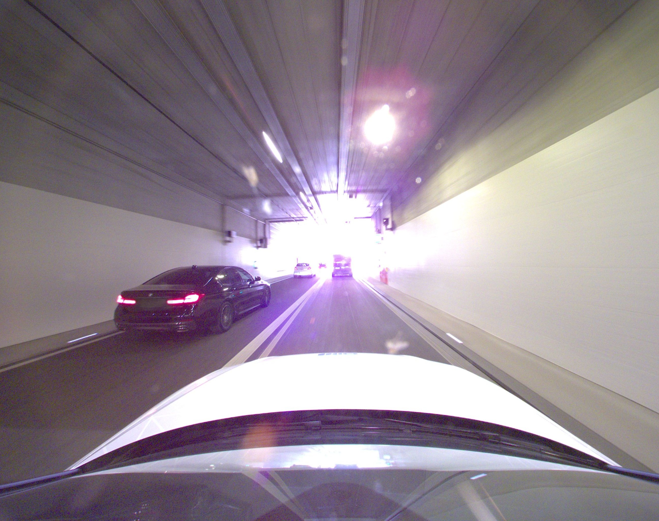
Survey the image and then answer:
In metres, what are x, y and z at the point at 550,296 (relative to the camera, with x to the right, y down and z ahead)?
(3.06, 0.52, 3.48)

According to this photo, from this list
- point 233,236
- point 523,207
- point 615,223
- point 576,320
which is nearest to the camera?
point 615,223

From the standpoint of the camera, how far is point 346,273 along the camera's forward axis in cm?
2286

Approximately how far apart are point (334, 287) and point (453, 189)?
29.7ft

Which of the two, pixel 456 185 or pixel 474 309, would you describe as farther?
pixel 456 185

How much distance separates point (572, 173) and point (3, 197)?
30.2ft

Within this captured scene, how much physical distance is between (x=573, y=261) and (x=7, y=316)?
30.3 ft

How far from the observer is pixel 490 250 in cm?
478

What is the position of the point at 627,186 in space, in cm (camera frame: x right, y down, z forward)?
(300, -73, 252)

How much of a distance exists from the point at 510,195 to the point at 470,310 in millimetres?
2638

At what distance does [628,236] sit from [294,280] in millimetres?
17939

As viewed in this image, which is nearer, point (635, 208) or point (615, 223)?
point (635, 208)

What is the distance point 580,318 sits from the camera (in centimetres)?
307

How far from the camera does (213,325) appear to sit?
4.96 m

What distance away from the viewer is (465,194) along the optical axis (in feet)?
18.3

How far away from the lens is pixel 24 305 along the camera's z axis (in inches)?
189

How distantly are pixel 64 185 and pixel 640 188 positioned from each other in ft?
31.8

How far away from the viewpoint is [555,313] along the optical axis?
11.2 ft

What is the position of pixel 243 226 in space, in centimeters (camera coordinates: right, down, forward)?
(-575, -201, 1561)

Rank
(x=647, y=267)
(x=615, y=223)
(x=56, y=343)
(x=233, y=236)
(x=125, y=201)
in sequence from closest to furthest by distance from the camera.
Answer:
(x=647, y=267) → (x=615, y=223) → (x=56, y=343) → (x=125, y=201) → (x=233, y=236)

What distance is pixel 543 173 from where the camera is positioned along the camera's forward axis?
349 centimetres

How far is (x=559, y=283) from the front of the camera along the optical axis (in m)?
3.34

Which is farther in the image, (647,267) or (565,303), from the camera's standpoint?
(565,303)
